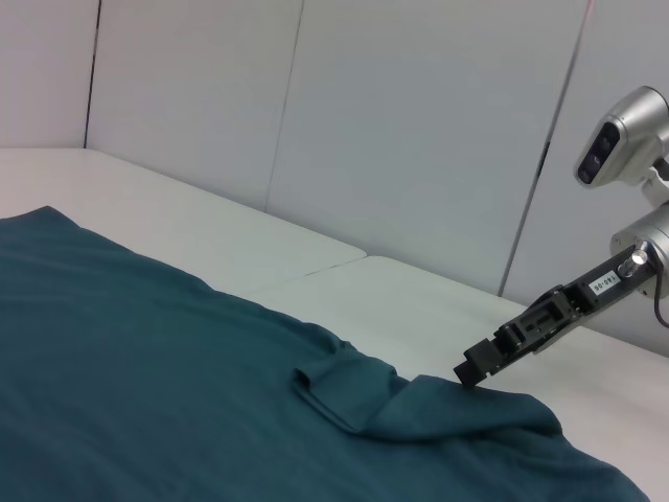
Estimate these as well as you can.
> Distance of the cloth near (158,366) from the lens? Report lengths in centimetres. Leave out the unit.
46.1
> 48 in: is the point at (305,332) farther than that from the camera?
Nope
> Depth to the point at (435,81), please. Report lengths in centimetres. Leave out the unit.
84.7
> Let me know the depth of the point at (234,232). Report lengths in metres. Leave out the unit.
0.846
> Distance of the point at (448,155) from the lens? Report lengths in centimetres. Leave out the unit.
85.4
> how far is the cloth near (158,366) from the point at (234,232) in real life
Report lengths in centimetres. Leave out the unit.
40.1
